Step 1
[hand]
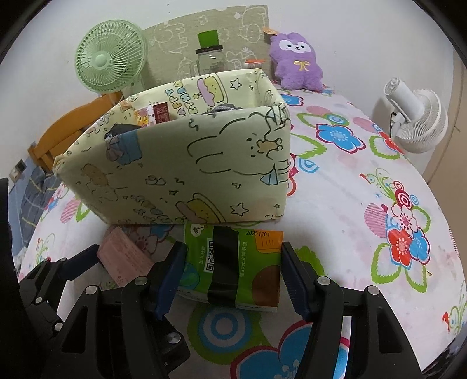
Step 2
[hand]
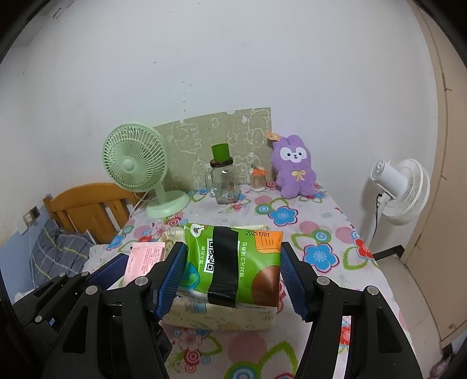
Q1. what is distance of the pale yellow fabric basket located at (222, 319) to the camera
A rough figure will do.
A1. About 201 millimeters.

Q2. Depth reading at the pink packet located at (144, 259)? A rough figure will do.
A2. About 137 millimeters.

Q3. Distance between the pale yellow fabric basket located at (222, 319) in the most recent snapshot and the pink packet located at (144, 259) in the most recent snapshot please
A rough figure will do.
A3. About 140 millimeters.

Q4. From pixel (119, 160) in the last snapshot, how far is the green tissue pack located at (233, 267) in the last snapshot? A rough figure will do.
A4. About 475 millimeters.

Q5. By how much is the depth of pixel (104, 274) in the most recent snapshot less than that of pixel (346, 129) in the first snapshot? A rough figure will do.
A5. 131 millimeters.

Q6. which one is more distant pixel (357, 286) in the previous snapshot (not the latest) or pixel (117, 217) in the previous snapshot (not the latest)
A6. Pixel (117, 217) in the previous snapshot (not the latest).

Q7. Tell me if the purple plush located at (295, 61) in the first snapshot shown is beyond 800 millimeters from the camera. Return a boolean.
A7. False

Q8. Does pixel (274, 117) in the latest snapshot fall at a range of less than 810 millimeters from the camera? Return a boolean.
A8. True

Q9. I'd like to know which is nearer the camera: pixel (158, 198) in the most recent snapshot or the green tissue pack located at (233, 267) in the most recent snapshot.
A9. The green tissue pack located at (233, 267) in the most recent snapshot.

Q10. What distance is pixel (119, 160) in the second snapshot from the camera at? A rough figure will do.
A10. About 426 millimeters.

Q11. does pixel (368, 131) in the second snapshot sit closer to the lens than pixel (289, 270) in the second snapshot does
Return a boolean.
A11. False

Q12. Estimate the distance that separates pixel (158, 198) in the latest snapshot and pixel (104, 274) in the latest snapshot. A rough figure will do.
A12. About 528 millimeters.

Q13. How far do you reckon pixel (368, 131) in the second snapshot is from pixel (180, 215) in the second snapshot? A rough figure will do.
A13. About 823 millimeters.

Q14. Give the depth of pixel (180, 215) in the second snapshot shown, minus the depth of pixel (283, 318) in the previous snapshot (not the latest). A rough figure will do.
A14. 469 millimeters.

